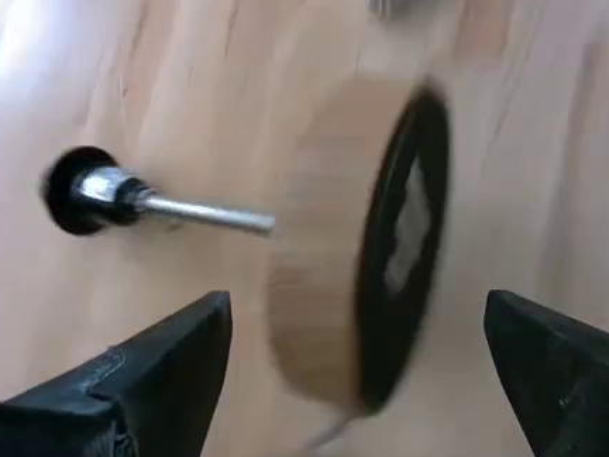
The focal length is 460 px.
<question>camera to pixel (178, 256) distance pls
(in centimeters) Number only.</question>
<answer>30.4</answer>
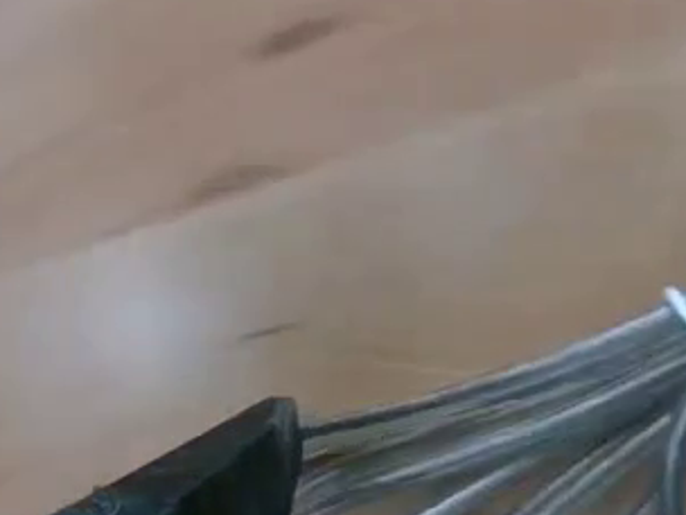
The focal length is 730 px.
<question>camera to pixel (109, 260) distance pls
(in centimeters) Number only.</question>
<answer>12.4</answer>
